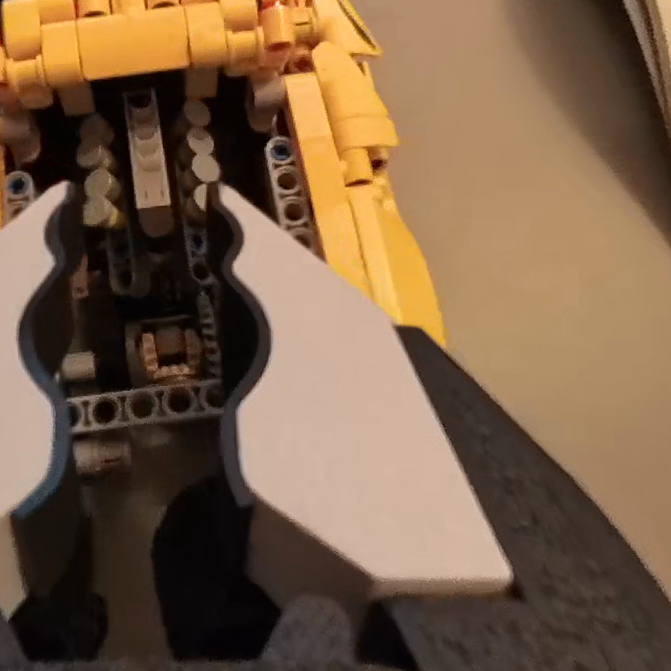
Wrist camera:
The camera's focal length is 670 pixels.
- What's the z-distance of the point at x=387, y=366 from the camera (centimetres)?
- 9.3 centimetres
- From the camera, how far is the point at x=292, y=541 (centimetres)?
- 7.1 centimetres
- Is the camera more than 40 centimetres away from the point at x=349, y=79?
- no
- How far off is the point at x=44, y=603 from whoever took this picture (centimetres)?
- 16.2 centimetres
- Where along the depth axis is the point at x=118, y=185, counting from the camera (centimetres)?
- 15.0 centimetres
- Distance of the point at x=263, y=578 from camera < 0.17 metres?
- yes
